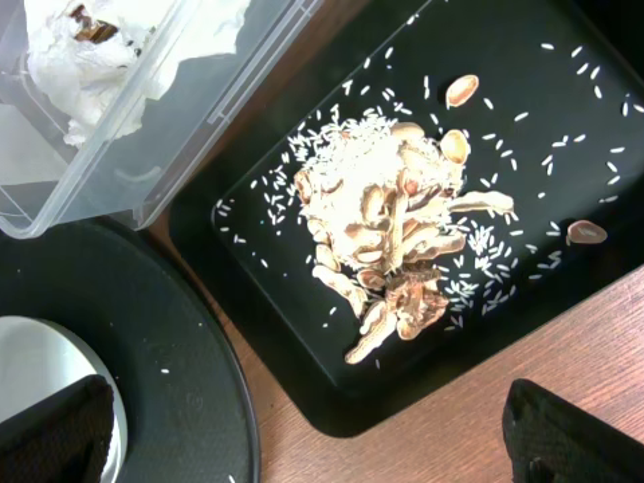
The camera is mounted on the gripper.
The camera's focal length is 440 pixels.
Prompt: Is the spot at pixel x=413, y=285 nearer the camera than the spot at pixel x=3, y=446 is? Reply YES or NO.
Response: NO

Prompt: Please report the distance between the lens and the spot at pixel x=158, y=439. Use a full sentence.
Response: From where the picture was taken, the spot at pixel x=158, y=439 is about 35.7 cm away.

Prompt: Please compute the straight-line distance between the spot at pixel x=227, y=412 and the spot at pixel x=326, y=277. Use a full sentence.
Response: The 3D distance between the spot at pixel x=227, y=412 and the spot at pixel x=326, y=277 comes to 13.9 cm.

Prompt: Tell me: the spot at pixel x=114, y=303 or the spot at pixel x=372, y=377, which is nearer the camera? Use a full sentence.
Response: Comparing the spot at pixel x=114, y=303 and the spot at pixel x=372, y=377, the smaller distance from the camera belongs to the spot at pixel x=372, y=377.

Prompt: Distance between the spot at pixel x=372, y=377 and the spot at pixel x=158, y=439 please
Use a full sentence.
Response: In the real scene, the spot at pixel x=372, y=377 and the spot at pixel x=158, y=439 are separated by 19.5 cm, point to point.

